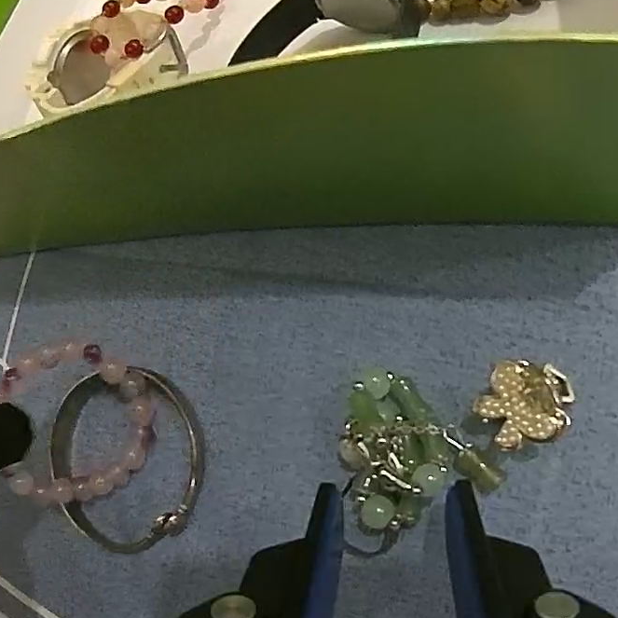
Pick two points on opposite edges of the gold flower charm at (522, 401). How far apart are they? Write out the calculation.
Actual span ≈ 1.9 cm
Edge pixels: (512, 360), (533, 440)
Apparent span = √((533 − 512)² + (440 − 360)²) = 83 px
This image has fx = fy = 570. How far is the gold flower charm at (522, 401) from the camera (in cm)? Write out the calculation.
Depth = focal length × actual span / apparent span = 570 × 1.9 / 83 = 13.0 cm
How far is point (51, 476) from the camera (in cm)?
17.3
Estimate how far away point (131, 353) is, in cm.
17.4
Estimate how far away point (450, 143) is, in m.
0.116
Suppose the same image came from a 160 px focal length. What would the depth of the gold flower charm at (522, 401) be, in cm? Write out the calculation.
Depth = focal length × actual span / apparent span = 160 × 1.9 / 83 = 3.7 cm
